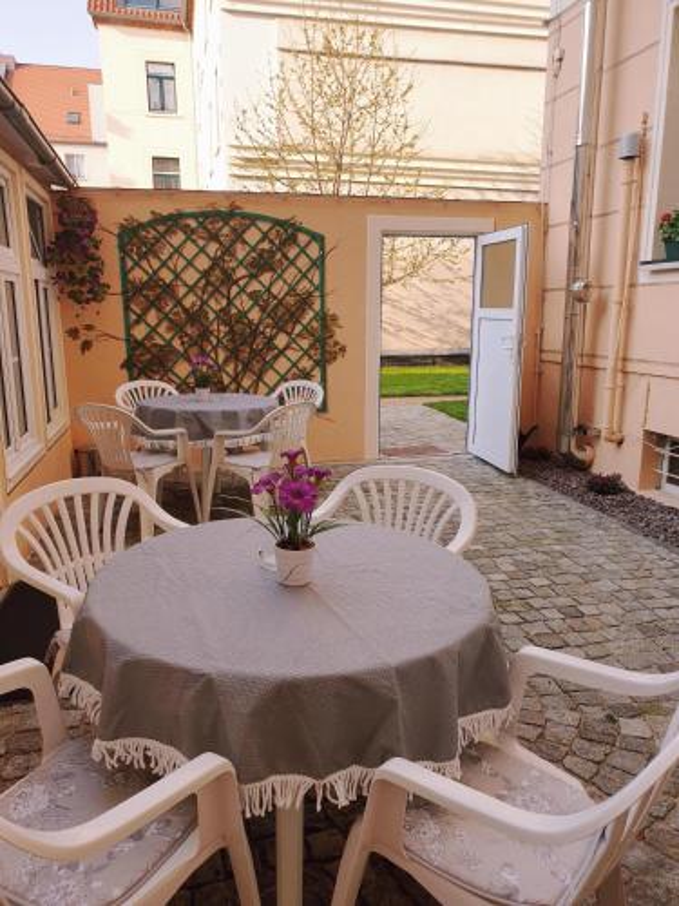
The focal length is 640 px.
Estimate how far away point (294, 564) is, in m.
1.401
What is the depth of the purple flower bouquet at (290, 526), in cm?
139.7
